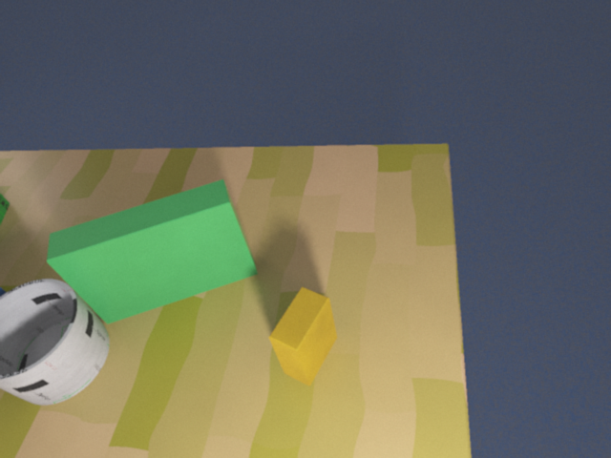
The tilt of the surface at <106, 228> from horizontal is 0 deg.
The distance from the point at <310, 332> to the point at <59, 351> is 205 mm.
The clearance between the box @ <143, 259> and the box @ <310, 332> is 84 mm.
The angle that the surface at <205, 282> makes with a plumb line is 0 deg.
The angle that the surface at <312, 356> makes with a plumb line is 0 deg.
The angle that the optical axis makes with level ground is 49 deg.
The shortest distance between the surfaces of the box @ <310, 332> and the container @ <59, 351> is 169 mm.
